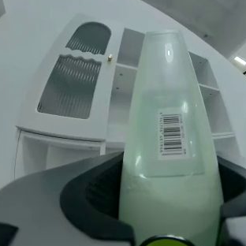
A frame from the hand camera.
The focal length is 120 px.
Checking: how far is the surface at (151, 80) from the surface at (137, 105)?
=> 1.2 inches.
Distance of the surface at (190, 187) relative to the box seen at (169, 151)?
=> 1.1 inches.
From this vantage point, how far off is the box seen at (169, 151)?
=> 3.3 inches.
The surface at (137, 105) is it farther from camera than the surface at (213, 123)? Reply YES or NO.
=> NO.
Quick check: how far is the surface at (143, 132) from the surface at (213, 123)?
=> 31.2 inches.
